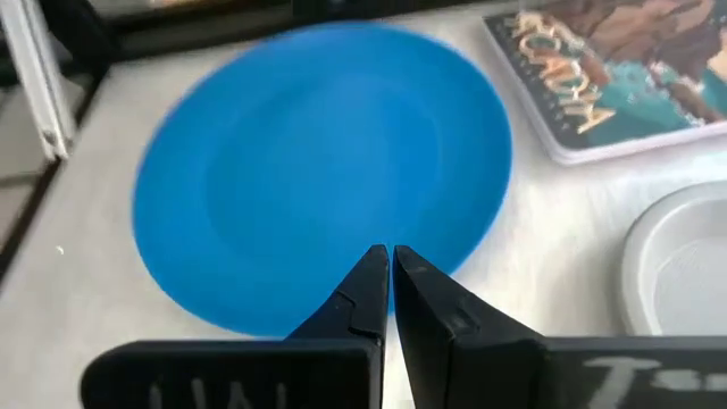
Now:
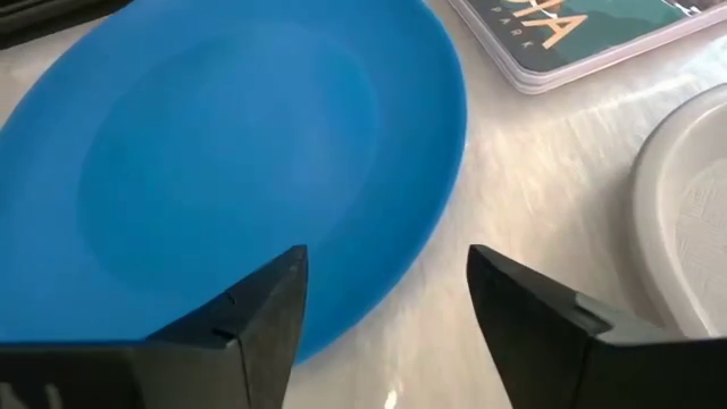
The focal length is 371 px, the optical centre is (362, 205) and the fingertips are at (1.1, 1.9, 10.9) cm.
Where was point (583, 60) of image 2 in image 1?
[606, 146]
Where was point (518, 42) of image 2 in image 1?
[559, 124]
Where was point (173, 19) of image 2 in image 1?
[292, 58]
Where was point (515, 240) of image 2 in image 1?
[533, 271]
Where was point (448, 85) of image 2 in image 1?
[498, 146]
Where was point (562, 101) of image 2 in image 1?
[586, 174]
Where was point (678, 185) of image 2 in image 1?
[661, 253]
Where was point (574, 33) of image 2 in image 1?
[603, 124]
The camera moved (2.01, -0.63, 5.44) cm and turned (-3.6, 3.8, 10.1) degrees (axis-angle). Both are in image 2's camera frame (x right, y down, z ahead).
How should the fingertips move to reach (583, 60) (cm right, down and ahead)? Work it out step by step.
Same point in image 1: (606, 146)
Lens distortion: small
With the camera's turn undone = (606, 146) rotated by (3.6, -3.8, -10.1) degrees = (560, 86)
Disparity in y = 86 - 60 = 26 px
Pixels from centre = 86 - 205 = -119 px
Depth = (focal length * move down - pixels from centre * move ahead) / disparity = (371 * (-0.63) - (-119) * 5.44) / 26 = (-233.73 - (-647.36)) / 26 = 413.63 / 26 = 15.9 cm
Right of the camera ~ 9.6 cm
Down from the camera ~ -6.3 cm
Offset = (right, down, depth) - fingertips = (9.6, -6.3, 15.9) - (1.1, 1.9, 10.9) = (8.5, -8.2, 5.0) cm
Between the fingers? no
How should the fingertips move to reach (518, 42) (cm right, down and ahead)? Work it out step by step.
Same point in image 1: (559, 124)
Lens distortion: small
With the camera's turn undone = (559, 124) rotated by (3.6, -3.8, -10.1) degrees = (513, 71)
Disparity in y = 71 - 42 = 29 px
Pixels from centre = 71 - 205 = -134 px
Depth = (focal length * move down - pixels from centre * move ahead) / disparity = (371 * (-0.63) - (-134) * 5.44) / 29 = (-233.73 - (-728.96)) / 29 = 495.23 / 29 = 17.1 cm
Right of the camera = (x - centre x) * depth / focal length = (518 - 362) * 17.1 / 371 = 7.2 cm
Down from the camera = (y - centre y) * depth / focal length = (42 - 205) * 17.1 / 371 = -7.5 cm
Offset = (right, down, depth) - fingertips = (7.2, -7.5, 17.1) - (1.1, 1.9, 10.9) = (6.1, -9.4, 6.2) cm
Between the fingers? no
